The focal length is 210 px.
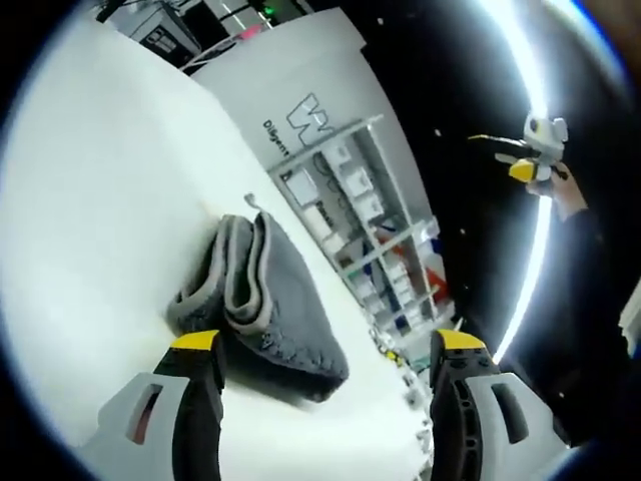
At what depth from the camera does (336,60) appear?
86.79 inches

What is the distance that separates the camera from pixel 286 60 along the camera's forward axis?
82.45 inches

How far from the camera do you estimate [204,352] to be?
0.08 m

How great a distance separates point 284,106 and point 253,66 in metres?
0.79

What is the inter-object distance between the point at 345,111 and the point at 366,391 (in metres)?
3.00

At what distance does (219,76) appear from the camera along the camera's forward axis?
1973 millimetres

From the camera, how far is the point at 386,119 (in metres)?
2.70

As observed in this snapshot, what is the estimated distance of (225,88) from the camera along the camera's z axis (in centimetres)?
208.1

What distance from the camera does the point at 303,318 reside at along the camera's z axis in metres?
0.18

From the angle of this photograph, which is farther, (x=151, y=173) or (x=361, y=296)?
(x=361, y=296)

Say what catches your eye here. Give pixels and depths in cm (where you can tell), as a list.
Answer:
- white table [90,201]
- folded grey towel [258,301]: 13.5 cm

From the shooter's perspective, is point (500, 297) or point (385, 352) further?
point (500, 297)

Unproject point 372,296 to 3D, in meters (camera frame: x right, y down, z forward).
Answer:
(0.799, 0.950, 3.414)

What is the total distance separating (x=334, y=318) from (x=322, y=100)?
2.78 meters

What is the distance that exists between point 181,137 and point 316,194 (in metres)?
2.33

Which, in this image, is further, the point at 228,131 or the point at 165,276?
the point at 228,131

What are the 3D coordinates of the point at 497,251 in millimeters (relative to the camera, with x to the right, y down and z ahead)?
(2854, 197, 2654)

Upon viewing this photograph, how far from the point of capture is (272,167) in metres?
2.67
